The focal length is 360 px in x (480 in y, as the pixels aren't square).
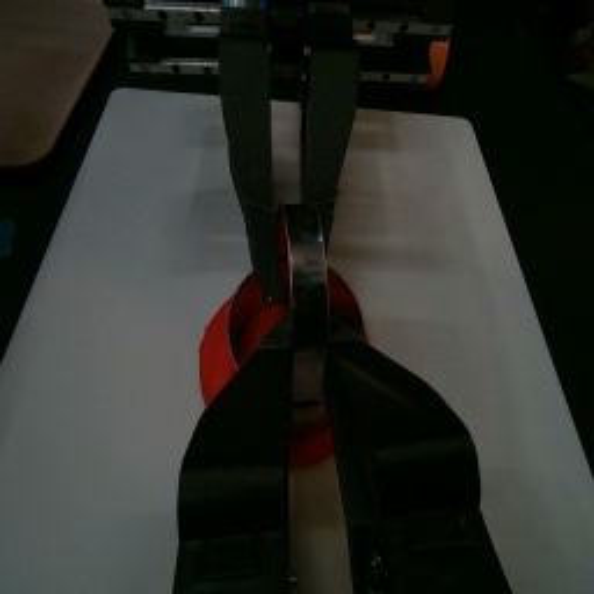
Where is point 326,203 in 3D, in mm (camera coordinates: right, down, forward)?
(12, -30, 154)

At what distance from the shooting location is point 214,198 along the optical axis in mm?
197

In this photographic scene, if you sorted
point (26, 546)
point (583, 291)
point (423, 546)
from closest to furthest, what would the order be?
point (423, 546)
point (26, 546)
point (583, 291)

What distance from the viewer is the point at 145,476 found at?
0.142 meters

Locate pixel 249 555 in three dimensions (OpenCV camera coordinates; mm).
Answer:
(-9, 36, 68)

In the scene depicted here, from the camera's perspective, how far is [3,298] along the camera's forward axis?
16.5 cm

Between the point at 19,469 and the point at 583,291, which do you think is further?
the point at 583,291

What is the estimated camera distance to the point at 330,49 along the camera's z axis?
0.152 metres

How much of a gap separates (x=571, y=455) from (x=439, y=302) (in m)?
0.075

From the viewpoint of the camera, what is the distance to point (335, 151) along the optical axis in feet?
0.502

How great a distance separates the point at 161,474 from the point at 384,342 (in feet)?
0.348

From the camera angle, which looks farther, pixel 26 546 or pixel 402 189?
pixel 402 189

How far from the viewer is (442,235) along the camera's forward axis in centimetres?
20.0

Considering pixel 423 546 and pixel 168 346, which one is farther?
pixel 168 346

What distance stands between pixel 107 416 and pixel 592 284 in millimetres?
249

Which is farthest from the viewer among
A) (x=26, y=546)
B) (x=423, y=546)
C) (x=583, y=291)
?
(x=583, y=291)

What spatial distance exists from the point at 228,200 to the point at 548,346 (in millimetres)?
174

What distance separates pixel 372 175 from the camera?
213 mm

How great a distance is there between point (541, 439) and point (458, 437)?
0.118 meters

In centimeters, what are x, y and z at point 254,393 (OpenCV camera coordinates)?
(-1.2, 2.0, 10.0)

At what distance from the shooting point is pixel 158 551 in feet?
0.435

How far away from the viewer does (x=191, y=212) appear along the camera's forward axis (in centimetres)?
19.2

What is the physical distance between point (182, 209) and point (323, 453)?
0.119 m
